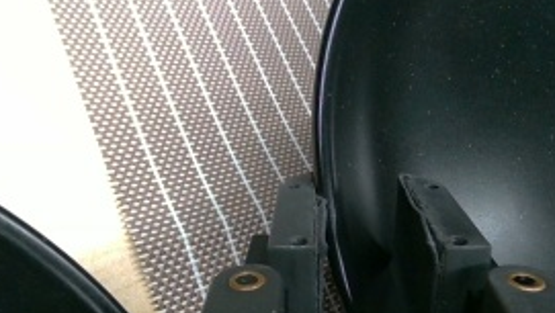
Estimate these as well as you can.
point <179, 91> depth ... 6.0 in.
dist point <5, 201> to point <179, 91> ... 2.4 in.
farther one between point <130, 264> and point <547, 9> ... Point <547, 9>.
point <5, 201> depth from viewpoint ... 4.5 in.
